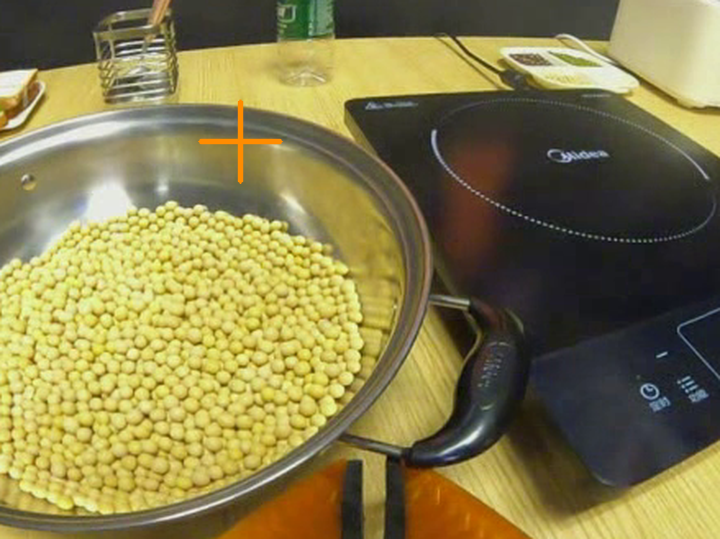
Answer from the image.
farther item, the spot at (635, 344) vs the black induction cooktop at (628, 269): the black induction cooktop at (628, 269)
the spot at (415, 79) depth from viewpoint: 58.0 centimeters
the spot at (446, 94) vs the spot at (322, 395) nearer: the spot at (322, 395)
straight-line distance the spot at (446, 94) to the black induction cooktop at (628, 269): 24.7 centimeters
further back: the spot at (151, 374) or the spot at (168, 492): the spot at (151, 374)
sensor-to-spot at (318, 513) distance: 11.3 centimeters
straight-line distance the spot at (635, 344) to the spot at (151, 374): 20.0 centimeters
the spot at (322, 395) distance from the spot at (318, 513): 8.2 centimeters
